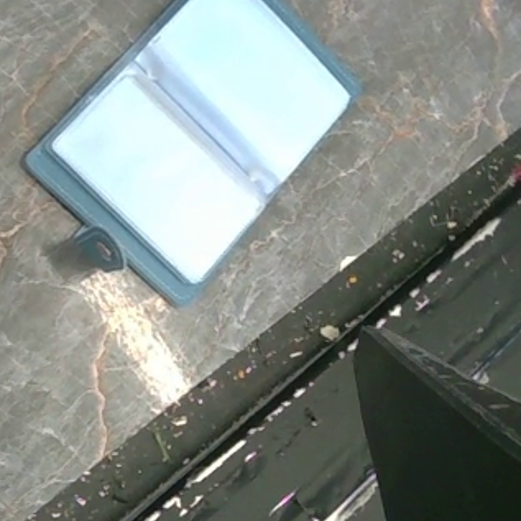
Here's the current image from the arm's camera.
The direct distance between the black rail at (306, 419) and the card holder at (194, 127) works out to 159 mm.
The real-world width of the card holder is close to 100 mm.
